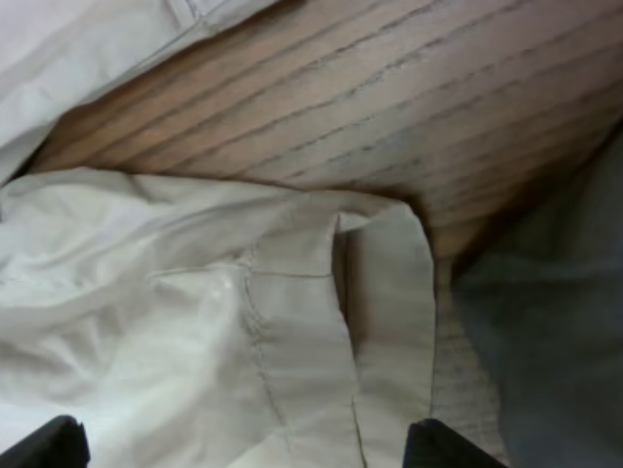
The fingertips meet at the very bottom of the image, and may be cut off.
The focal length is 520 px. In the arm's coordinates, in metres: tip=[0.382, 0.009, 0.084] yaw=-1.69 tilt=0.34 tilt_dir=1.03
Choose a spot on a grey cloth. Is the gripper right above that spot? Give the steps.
Grey cloth: at (606, 297)
Where the gripper would land: (323, 291)
Error right in the picture ≈ 0.076 m
Error up in the picture ≈ 0.013 m
Picture right, in the arm's axes = (cos(yaw), sin(yaw)) = (cos(-1.69), sin(-1.69)) = (-0.119, -0.993)
Picture up, in the arm's axes = (-sin(yaw), cos(yaw)) = (0.993, -0.119)
Move = error right * picture right + error up * picture up = 0.076 * (-0.119, -0.993) + 0.013 * (0.993, -0.119) = (0.004, -0.077) m
Target = tip + move = (0.382, 0.009) + (0.004, -0.077) = (0.386, -0.068) m
Length of the move = sqrt(0.004^2 + (-0.077)^2) = 0.077 m
Lined up (within 0.02 m)? 0.077 >= 0.02, so no
